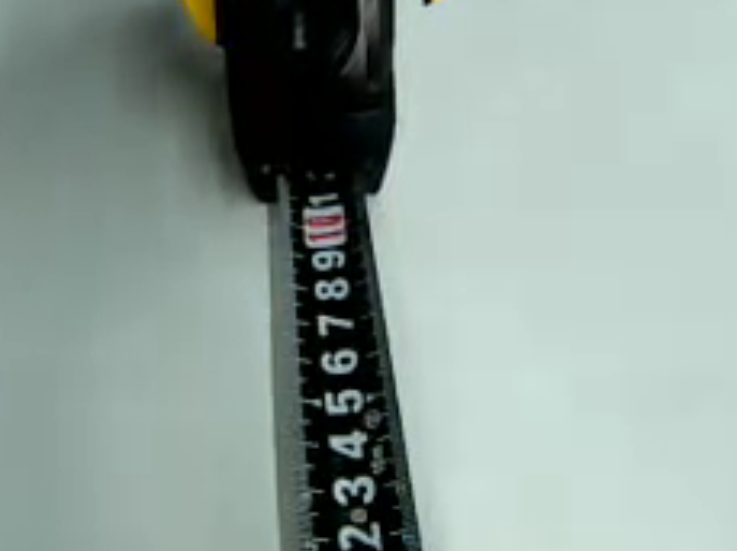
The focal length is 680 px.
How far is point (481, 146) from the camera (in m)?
0.211
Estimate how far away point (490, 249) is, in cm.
18.6
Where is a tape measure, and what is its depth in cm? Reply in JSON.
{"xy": [339, 407], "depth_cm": 14.2}
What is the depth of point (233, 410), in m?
0.157
